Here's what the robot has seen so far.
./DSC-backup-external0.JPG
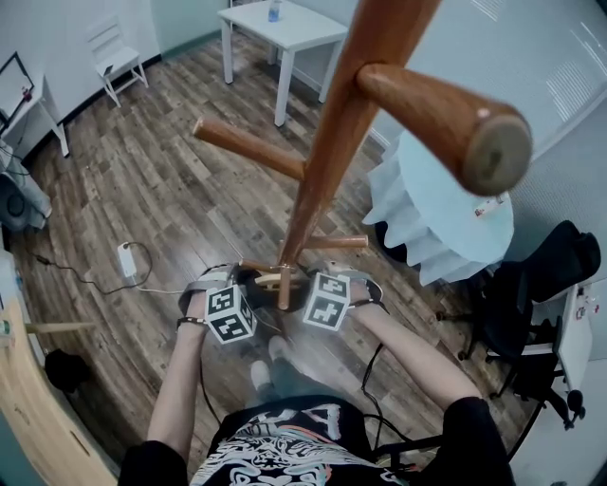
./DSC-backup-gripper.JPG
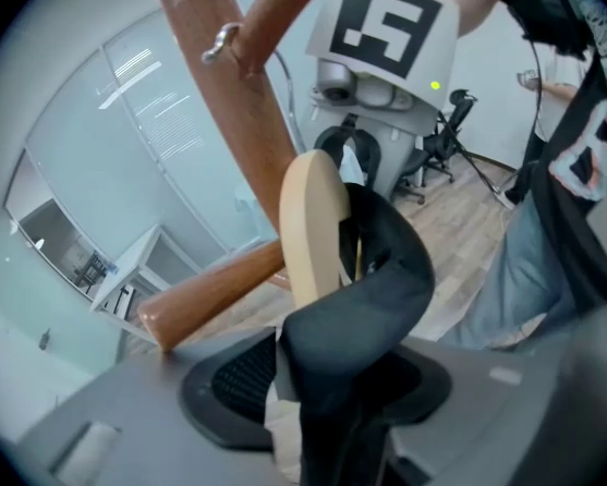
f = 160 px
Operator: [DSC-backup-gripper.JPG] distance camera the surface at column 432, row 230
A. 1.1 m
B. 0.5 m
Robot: A.
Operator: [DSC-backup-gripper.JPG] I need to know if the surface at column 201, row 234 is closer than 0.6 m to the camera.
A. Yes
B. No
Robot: B.
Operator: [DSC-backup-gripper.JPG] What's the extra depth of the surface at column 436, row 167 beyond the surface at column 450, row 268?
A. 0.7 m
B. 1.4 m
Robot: A.
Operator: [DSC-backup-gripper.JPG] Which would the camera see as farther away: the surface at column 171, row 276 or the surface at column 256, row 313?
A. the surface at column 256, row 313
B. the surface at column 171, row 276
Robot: B.
